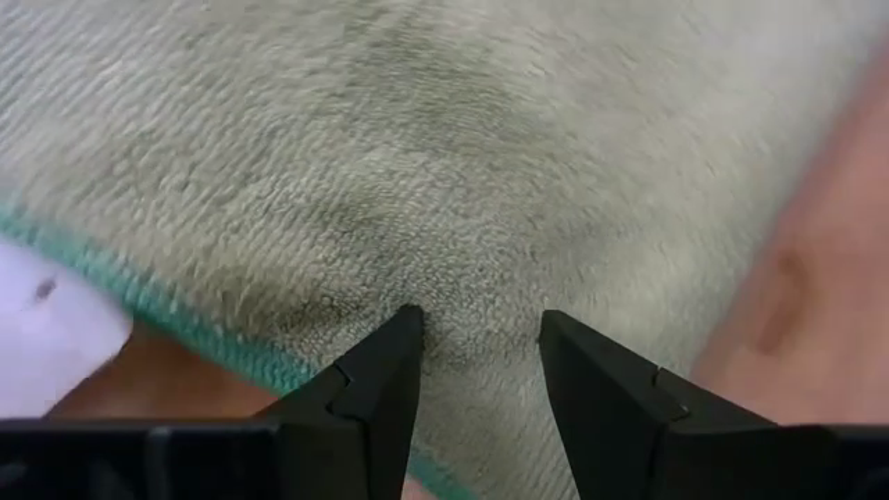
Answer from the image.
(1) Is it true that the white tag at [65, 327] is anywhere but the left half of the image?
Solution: no
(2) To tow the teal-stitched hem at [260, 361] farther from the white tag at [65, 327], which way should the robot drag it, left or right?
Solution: right
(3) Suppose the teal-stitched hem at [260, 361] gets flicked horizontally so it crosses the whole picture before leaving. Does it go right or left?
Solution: right
